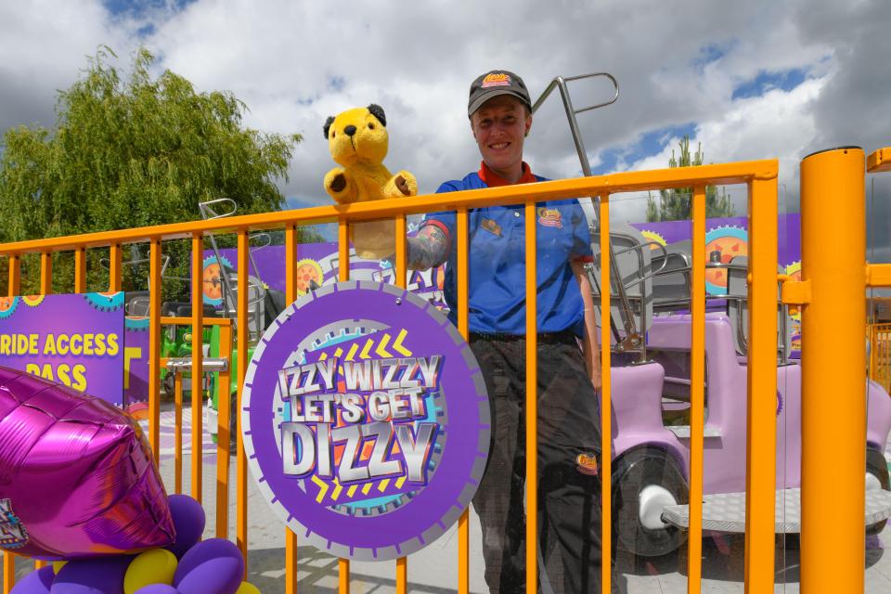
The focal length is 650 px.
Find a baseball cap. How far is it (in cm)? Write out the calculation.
Position in the image: (496, 89)
Endpoints: (471, 94), (525, 83)
Span in pixels = sqrt((525 - 471)**2 + (94 - 83)**2) = 55 px
True span ~ 16.0 cm
Depth = focal length * true span / span in pixels = 650 * 16.0 / 55 = 189.1 cm
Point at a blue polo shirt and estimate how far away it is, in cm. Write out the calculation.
Position in the image: (510, 260)
Endpoints: (463, 180), (576, 334)
Span in pixels = sqrt((576 - 463)**2 + (334 - 180)**2) = 191 px
True span ~ 47.8 cm
Depth = focal length * true span / span in pixels = 650 * 47.8 / 191 = 162.7 cm
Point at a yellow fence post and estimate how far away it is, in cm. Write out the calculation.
Position in the image: (243, 372)
Endpoints: (243, 230), (246, 578)
Span in pixels = sqrt((246 - 243)**2 + (578 - 230)**2) = 348 px
True span ~ 98.6 cm
Depth = focal length * true span / span in pixels = 650 * 98.6 / 348 = 184.2 cm
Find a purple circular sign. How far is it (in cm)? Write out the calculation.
Position in the image: (364, 420)
Endpoints: (342, 284), (389, 557)
Span in pixels = sqrt((389 - 342)**2 + (557 - 284)**2) = 277 px
True span ~ 69.5 cm
Depth = focal length * true span / span in pixels = 650 * 69.5 / 277 = 163.1 cm
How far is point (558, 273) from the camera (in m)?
1.631
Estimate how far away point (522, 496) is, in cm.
163.1
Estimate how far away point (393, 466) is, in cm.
160.3
